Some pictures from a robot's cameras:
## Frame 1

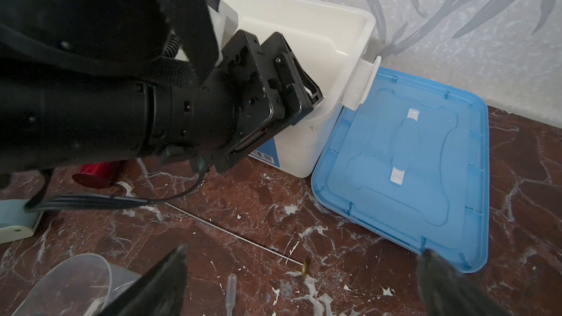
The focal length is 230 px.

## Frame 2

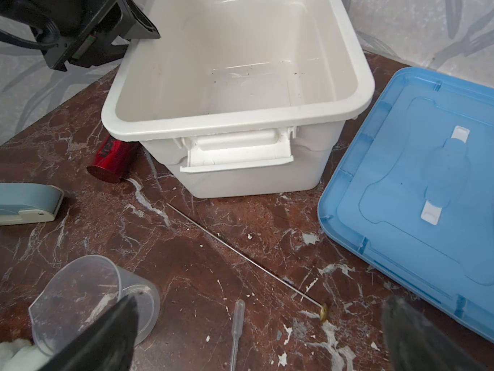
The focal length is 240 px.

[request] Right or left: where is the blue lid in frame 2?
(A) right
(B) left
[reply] (A) right
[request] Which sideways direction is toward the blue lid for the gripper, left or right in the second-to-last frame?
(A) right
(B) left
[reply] (A) right
